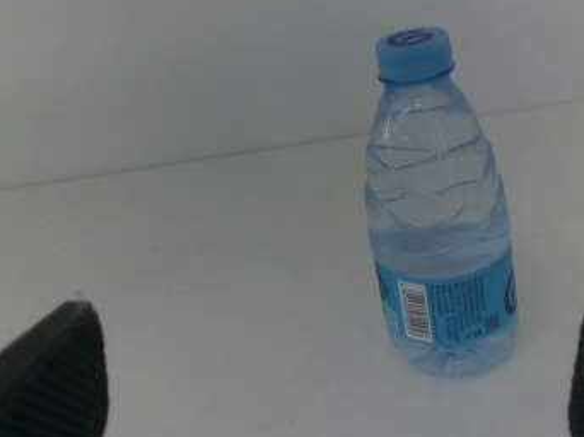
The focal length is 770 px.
Judging by the image, how wide do you think the bottle is?
a. 29 millimetres
b. 261 millimetres
c. 60 millimetres
d. 125 millimetres
Answer:
c. 60 millimetres
